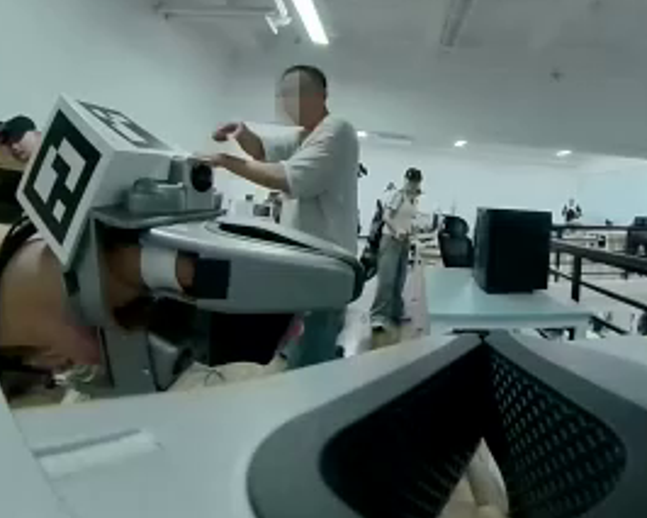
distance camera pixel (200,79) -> 15 feet
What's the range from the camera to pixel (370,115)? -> 16 feet
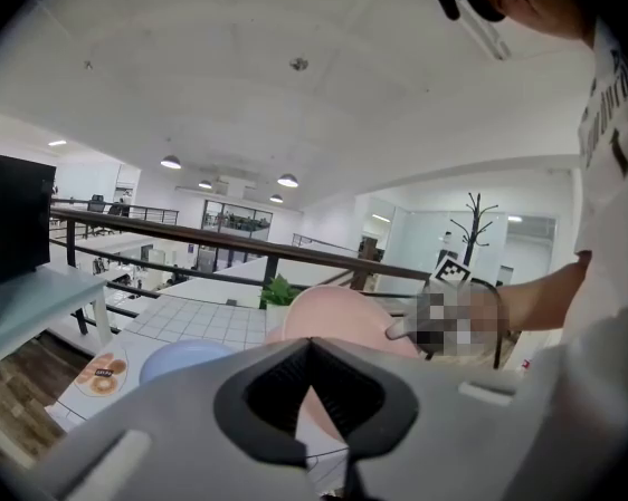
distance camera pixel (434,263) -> 11 feet
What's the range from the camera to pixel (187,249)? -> 20 feet
